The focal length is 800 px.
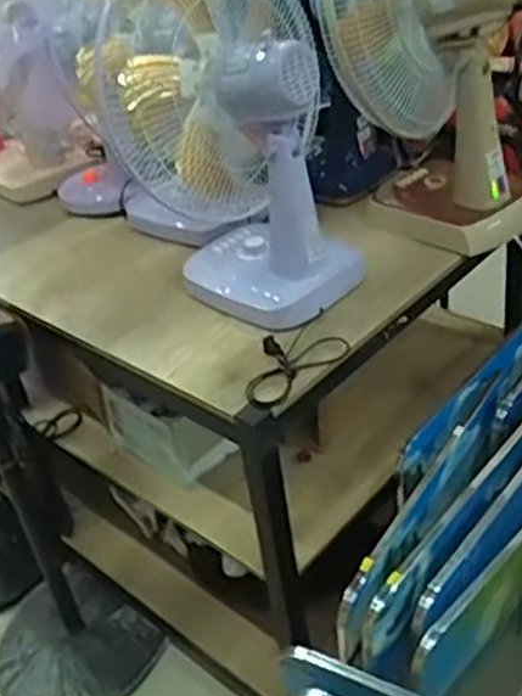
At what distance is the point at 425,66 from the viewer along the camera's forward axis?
134.1cm

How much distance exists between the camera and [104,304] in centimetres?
149.9

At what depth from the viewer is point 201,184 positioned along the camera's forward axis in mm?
1280

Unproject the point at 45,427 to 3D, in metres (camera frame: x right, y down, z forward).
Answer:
(-0.451, 0.166, 1.729)

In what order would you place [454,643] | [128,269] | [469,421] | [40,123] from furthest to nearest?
[40,123]
[128,269]
[469,421]
[454,643]

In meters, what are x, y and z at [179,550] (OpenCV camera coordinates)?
(-0.199, 0.498, 2.029)

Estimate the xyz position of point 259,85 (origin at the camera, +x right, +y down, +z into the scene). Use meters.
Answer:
(-0.002, -0.376, 1.131)

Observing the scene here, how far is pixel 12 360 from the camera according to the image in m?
1.811

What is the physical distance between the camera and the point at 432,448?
1432 mm

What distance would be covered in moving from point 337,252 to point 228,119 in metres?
0.294

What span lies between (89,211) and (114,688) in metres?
1.077

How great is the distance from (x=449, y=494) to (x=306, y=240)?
49.6 cm

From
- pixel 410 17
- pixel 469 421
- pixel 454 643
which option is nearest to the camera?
pixel 454 643

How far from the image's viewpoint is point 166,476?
1582 mm

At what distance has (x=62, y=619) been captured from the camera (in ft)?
6.688

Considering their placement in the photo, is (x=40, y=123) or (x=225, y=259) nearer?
(x=225, y=259)

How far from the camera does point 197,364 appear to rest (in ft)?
4.112

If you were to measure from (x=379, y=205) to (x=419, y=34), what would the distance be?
1.299 feet

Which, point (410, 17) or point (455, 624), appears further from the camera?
point (410, 17)

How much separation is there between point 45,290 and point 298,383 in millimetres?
644

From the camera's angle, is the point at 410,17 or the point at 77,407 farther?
the point at 77,407

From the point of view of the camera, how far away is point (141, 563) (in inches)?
79.77

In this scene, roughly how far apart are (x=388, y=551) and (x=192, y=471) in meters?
0.430
